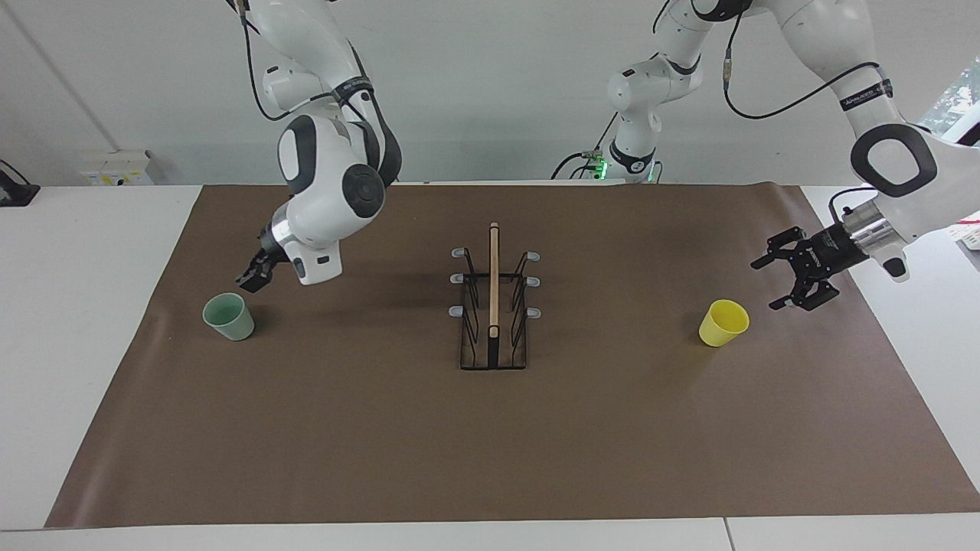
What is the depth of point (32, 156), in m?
1.861
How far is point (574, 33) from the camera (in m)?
1.556
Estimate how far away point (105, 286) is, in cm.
103.5
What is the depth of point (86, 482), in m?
0.804
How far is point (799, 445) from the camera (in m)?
0.864
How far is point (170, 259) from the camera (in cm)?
108.0
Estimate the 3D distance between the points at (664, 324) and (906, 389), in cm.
48.1
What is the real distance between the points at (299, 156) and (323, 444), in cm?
52.0
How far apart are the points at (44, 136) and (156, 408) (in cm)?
157.8
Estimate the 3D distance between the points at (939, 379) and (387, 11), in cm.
169.7
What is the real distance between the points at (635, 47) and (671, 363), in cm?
116.6
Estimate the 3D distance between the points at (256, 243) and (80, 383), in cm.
42.3
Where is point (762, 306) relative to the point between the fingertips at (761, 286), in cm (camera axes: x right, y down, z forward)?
9.6, 4.8, 16.4
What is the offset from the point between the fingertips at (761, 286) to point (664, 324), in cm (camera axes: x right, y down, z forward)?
-13.6, 8.5, 12.6
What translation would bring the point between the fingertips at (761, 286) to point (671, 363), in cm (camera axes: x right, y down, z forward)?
-14.1, 15.7, 7.3
